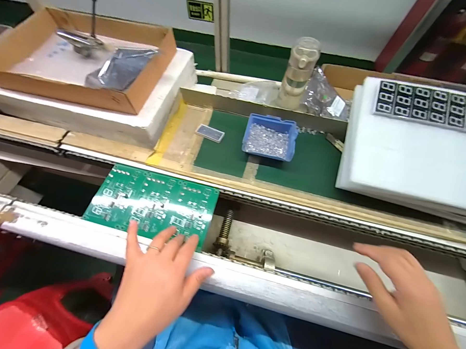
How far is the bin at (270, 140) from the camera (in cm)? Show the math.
Edge pixels: (244, 131), (295, 142)
Actual size ≈ 11.1 cm
Size in the image = √((295 − 244)² + (142 − 131)²) = 52 px
Focal length ≈ 200 px
Distance from the camera = focal length × actual size / size in the image = 200 × 11.1 / 52 = 42.7 cm
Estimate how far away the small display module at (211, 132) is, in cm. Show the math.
Edge pixels: (197, 128), (222, 138)
Actual size ≈ 6.3 cm
Size in the image = √((222 − 197)² + (138 − 128)²) = 27 px
Distance from the camera = focal length × actual size / size in the image = 200 × 6.3 / 27 = 46.7 cm
